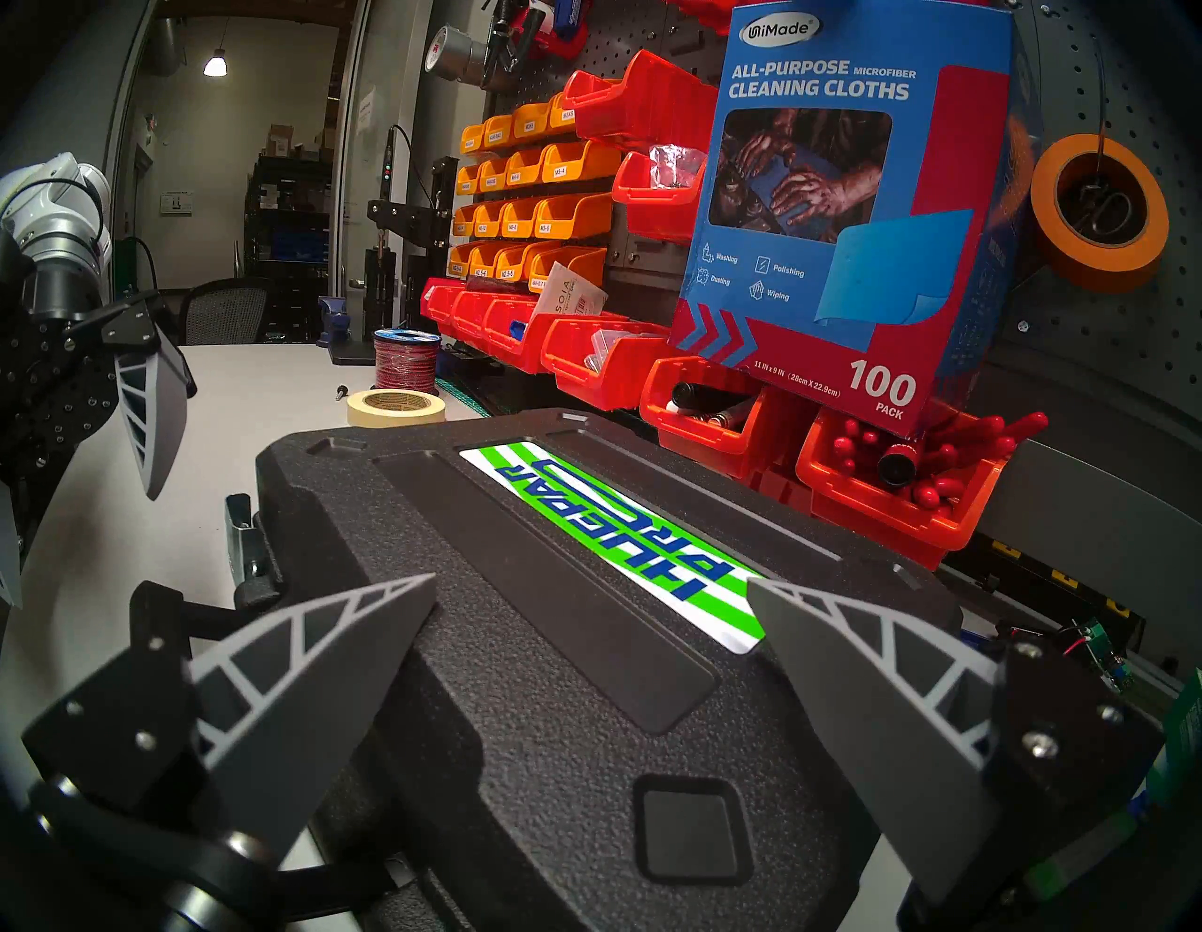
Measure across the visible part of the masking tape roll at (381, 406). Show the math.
True size ≈ 11.2 cm
Edges: (347, 409), (445, 406)
Size in the image = √((445 - 347)² + (409 - 406)²) = 98 px
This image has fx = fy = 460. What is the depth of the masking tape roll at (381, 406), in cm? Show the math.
Depth = focal length · true size / size in the image = 460 · 11.2 / 98 = 52.6 cm
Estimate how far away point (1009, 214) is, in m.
0.207
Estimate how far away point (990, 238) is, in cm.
19.3
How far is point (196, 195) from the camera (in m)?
3.350
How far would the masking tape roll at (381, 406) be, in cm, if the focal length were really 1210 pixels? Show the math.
Depth = focal length · true size / size in the image = 1210 · 11.2 / 98 = 138.3 cm
